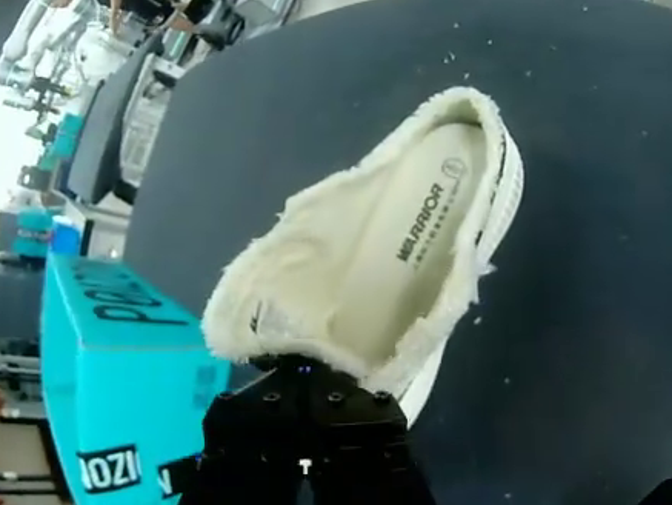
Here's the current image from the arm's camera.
The spot at pixel <151, 48> and the insole at <423, 217>: distance?
Answer:
1286 mm
What's the range from the camera to the insole at <423, 217>?
Answer:
175 mm
Need depth of the spot at pixel <306, 211> from the camera.
Answer:
144 mm
How far does the spot at pixel <80, 317> sit from the spot at pixel <306, 211>?
Answer:
235 mm
Which object has the greater depth, the spot at pixel <80, 317> or the spot at pixel <97, 391>?
Answer:
The spot at pixel <80, 317>
quick q: the spot at pixel <454, 451> under 100 mm from the cam? Answer yes or no.
Answer:
No
The spot at pixel <34, 260> farther than the spot at pixel <246, 373> by?
Answer:
860 mm
What's the camera depth reading for the spot at pixel <151, 48>?
Answer:
910 mm
